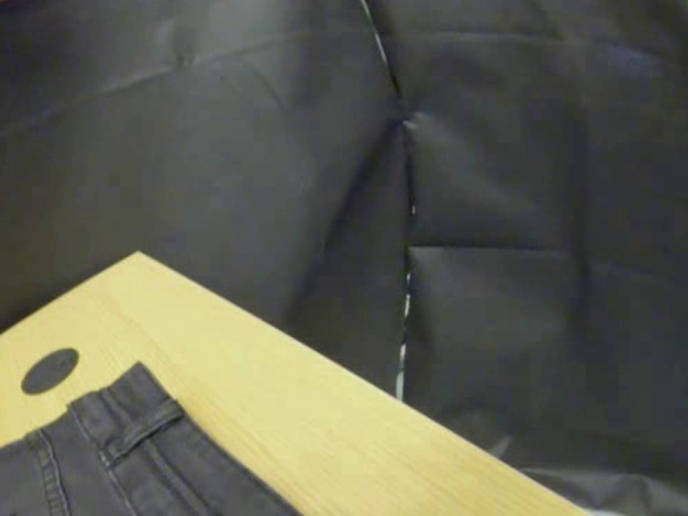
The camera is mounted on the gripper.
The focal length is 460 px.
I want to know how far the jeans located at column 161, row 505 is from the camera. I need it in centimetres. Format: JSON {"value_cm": 13.0}
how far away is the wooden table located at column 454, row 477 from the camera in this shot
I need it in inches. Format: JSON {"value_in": 5.3}
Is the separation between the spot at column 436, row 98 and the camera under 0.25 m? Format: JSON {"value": false}
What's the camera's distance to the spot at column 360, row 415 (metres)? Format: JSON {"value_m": 0.168}
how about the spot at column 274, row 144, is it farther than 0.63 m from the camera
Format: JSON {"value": false}
